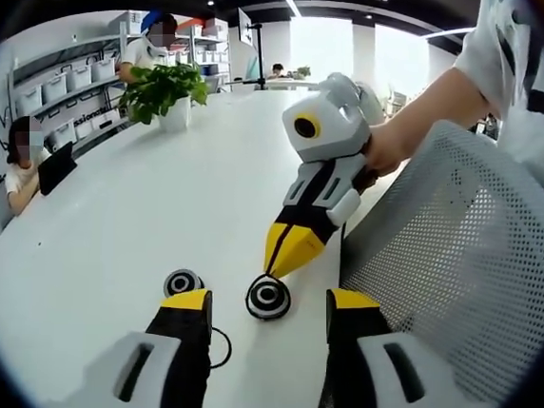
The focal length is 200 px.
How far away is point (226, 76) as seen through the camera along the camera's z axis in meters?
3.76

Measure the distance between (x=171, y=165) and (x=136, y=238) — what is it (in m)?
0.23

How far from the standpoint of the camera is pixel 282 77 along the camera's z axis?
353.5 cm

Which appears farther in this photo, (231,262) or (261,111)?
(261,111)

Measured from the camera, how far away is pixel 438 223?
12.8cm

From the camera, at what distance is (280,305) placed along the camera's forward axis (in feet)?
0.54

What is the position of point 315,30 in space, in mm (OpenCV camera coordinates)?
(1044, -4316, 3546)

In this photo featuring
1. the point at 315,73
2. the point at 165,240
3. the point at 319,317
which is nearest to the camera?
the point at 319,317

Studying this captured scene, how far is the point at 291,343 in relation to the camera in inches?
5.84

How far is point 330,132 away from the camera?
0.555 feet

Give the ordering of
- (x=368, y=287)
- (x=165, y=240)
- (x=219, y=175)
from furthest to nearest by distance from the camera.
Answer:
1. (x=219, y=175)
2. (x=165, y=240)
3. (x=368, y=287)

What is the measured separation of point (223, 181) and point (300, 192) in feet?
0.68

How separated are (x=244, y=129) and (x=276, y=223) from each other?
505mm

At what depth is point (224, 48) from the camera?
11.103 feet

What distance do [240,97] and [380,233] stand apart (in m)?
1.36

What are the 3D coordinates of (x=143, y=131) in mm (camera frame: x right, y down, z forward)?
(-621, -342, 777)

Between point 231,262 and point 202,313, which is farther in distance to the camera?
point 231,262

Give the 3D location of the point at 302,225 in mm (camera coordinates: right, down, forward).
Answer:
(25, 18, 163)

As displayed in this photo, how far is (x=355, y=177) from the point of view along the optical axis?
0.16m

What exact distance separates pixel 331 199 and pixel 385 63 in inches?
215.22

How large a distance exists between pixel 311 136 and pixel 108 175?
0.57m

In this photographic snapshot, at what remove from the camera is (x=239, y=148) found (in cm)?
48.8

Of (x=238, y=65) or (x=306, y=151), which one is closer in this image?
(x=306, y=151)
